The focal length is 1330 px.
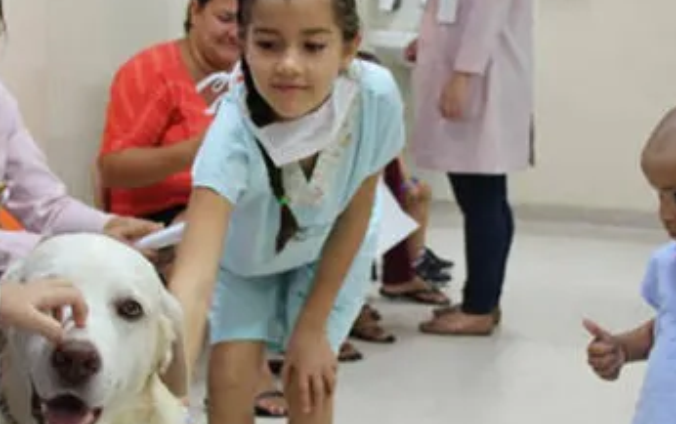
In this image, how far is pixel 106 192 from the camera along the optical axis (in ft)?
12.2

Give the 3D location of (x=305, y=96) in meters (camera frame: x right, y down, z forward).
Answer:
(-0.05, -0.18, 2.15)

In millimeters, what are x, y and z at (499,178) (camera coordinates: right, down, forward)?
(550, -111, 4586)

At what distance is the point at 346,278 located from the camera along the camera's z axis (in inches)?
93.9

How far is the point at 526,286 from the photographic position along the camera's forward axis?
5.32 m

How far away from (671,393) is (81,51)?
2320 mm

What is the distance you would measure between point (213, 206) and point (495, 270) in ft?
8.28

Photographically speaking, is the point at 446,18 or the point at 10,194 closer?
the point at 10,194

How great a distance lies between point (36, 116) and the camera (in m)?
3.50

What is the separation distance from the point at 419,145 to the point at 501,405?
1238mm

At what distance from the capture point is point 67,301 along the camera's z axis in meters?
1.43

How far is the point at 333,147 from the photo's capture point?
223 cm

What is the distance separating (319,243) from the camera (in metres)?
2.33

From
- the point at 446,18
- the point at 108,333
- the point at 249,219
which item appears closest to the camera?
the point at 108,333

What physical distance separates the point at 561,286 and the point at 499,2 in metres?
1.39

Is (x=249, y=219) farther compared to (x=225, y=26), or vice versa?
(x=225, y=26)

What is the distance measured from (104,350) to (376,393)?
7.57ft

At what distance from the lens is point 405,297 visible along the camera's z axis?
197 inches

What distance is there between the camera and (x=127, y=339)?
5.15ft

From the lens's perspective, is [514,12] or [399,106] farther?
[514,12]

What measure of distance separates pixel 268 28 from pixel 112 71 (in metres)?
1.94

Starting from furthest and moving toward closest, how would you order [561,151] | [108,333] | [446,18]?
[561,151], [446,18], [108,333]

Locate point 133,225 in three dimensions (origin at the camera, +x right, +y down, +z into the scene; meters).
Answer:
(-0.37, 0.02, 2.39)
